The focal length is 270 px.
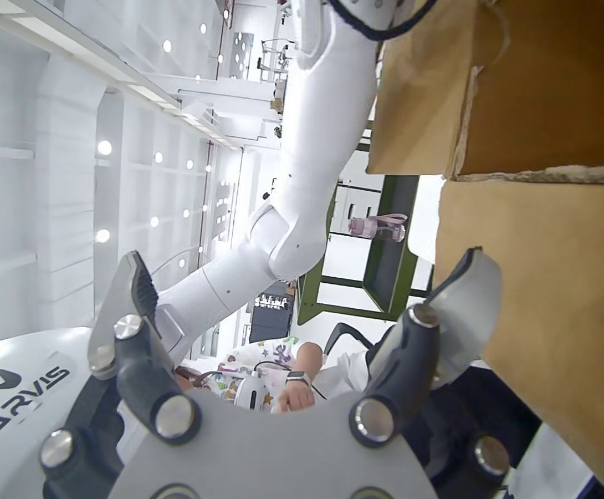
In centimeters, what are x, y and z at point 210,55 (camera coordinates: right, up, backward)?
(-225.6, 477.9, -592.9)

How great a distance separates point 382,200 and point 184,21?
685.2 centimetres

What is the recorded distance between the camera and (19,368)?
16.3 cm

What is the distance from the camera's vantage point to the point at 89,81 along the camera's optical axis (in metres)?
3.803

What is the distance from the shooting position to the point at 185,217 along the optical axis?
6.550 meters

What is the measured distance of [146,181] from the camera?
17.127ft

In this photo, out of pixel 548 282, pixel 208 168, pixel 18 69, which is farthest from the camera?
pixel 208 168

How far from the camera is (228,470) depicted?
0.051 m

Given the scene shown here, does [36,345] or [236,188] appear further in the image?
[236,188]

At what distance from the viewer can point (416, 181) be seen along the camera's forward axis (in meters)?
0.888

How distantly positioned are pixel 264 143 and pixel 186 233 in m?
3.124

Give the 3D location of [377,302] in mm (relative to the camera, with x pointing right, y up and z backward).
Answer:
(294, -207, -1090)

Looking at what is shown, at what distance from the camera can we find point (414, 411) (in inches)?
2.61

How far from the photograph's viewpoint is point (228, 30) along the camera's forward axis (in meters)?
5.847

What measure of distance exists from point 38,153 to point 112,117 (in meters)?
1.462

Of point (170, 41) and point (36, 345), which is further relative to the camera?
point (170, 41)

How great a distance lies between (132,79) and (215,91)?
1.664 m

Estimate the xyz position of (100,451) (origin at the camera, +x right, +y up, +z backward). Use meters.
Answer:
(-0.050, -0.050, -0.060)

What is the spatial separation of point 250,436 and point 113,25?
6003mm

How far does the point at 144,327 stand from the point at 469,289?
9.7 cm

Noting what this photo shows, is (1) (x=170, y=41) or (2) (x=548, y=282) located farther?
(1) (x=170, y=41)

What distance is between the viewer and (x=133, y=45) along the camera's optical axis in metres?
4.095

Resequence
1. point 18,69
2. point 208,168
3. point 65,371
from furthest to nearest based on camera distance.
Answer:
point 208,168
point 18,69
point 65,371
